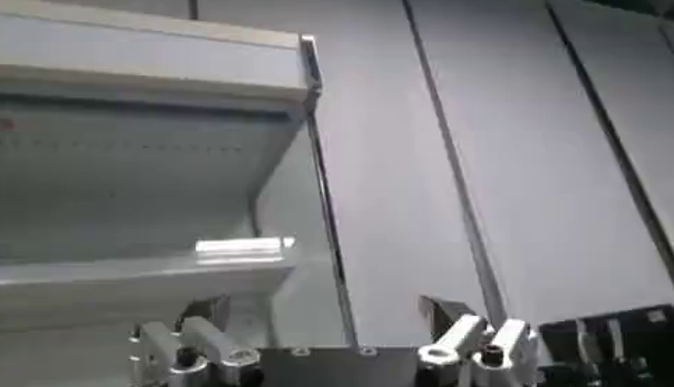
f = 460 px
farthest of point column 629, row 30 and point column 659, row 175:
Point column 629, row 30.
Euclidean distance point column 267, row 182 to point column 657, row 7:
3.62 m.
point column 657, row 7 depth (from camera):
3.60 m.
